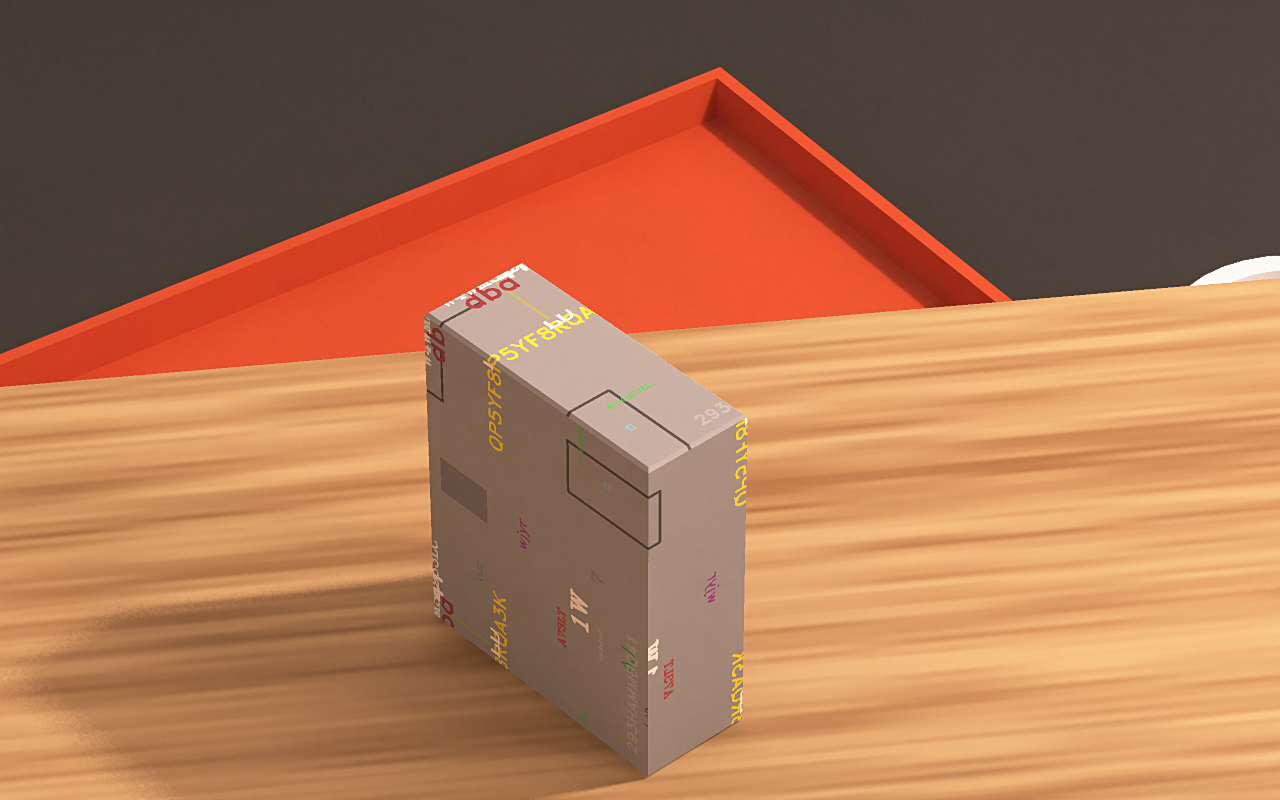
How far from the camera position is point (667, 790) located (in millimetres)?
1052

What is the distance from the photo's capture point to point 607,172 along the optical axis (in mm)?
1647

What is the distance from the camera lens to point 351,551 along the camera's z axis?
1.116 m

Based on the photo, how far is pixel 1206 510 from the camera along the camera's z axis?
112.8 centimetres

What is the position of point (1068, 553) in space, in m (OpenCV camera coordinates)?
(0.100, 0.036, 1.116)

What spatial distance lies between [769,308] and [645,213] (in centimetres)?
6.7

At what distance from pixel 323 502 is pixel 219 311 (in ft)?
1.502

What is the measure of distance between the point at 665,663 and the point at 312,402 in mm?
158

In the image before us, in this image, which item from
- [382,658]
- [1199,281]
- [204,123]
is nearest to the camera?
[382,658]

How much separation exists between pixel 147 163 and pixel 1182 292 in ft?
1.827

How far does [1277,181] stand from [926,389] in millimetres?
512

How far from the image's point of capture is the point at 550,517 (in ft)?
3.410

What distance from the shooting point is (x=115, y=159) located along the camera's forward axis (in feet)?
5.440

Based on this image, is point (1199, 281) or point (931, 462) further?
point (1199, 281)

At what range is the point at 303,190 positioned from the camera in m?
1.644

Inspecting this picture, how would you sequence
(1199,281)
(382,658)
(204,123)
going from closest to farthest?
(382,658) → (1199,281) → (204,123)

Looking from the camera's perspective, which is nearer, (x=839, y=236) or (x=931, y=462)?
(x=931, y=462)

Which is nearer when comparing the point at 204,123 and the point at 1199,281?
the point at 1199,281

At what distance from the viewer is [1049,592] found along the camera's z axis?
110.5cm

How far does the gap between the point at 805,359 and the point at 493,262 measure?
0.444 meters

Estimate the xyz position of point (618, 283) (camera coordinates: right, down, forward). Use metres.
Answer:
(-0.007, -0.039, 1.597)

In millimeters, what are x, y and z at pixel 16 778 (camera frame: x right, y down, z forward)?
(-138, 84, 1055)

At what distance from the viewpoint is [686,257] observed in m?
1.609
